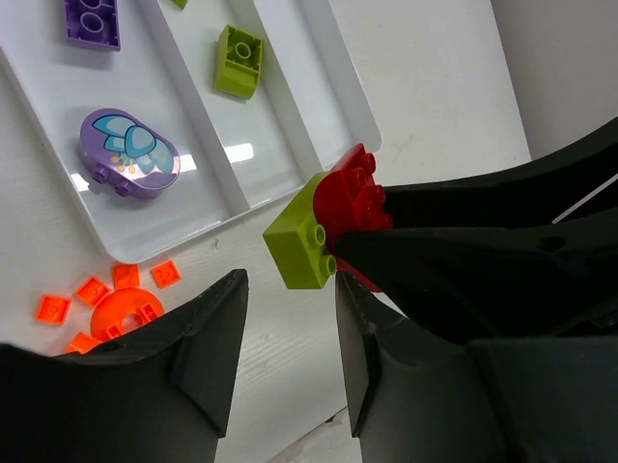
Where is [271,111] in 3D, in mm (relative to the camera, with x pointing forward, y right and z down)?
(340, -35, -113)

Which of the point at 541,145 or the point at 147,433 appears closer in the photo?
the point at 147,433

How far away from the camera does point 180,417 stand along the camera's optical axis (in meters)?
0.072

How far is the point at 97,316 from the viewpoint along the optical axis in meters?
0.246

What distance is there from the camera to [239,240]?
313 millimetres

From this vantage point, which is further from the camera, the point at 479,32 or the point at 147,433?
the point at 479,32

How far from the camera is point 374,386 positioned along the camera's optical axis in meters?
0.074

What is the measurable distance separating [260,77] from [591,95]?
0.530 meters

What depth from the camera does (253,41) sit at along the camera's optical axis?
1.029 feet

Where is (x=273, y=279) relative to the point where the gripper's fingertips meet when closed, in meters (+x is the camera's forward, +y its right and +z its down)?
(0.177, -0.026, 0.020)

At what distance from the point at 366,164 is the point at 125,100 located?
0.202 meters

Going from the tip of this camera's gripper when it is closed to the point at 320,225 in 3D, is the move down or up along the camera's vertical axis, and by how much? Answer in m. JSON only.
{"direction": "up", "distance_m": 0.021}

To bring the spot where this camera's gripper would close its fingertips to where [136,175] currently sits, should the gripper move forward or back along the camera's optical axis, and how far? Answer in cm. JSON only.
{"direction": "forward", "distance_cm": 9.2}

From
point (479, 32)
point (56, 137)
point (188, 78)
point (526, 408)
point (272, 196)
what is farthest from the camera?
point (479, 32)

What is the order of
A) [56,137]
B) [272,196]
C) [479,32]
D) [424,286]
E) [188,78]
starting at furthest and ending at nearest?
[479,32], [272,196], [188,78], [56,137], [424,286]

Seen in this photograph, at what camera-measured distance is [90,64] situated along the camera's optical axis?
0.261 meters

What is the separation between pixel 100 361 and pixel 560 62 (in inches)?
29.04

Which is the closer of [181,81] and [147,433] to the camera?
[147,433]

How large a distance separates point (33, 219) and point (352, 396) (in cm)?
23.5

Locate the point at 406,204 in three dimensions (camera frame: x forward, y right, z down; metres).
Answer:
(0.186, 0.047, -0.016)

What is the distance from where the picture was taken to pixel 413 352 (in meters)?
0.070

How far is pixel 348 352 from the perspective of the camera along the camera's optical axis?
0.113 m

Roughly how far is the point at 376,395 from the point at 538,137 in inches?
27.83

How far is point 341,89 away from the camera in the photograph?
1.237 ft

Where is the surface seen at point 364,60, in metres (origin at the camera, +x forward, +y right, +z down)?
(0.420, 0.060, -0.198)

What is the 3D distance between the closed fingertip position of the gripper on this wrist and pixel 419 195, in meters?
0.076

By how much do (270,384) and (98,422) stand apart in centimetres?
28.2
